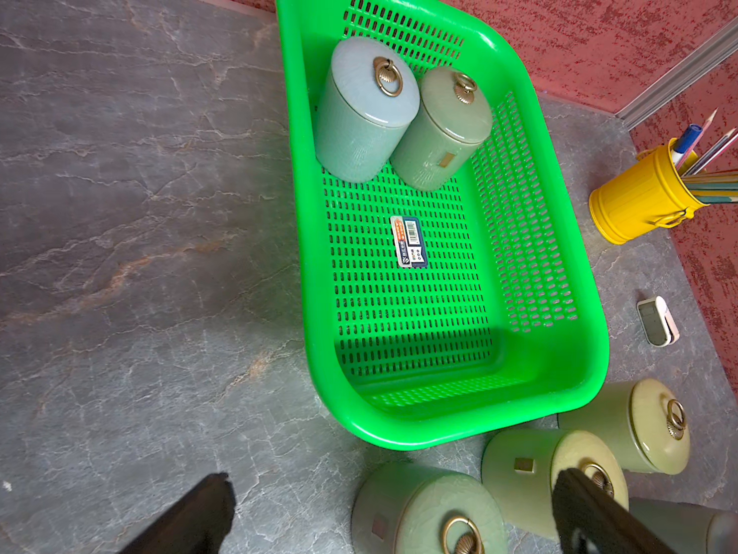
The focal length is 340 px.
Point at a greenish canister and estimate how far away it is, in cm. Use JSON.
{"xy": [428, 532], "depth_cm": 19.1}
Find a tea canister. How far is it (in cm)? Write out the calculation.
Pixel: (368, 104)
Opposite edges: (320, 99), (409, 124)
Span in pixels = √((409 − 320)² + (124 − 99)²) = 92 px
True span ≈ 7.6 cm
Depth = focal length × true span ÷ span in pixels = 340 × 7.6 ÷ 92 = 28.1 cm
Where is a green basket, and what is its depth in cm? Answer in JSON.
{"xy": [461, 347], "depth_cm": 34.5}
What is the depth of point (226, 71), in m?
0.326
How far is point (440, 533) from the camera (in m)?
0.192
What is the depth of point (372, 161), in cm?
31.7
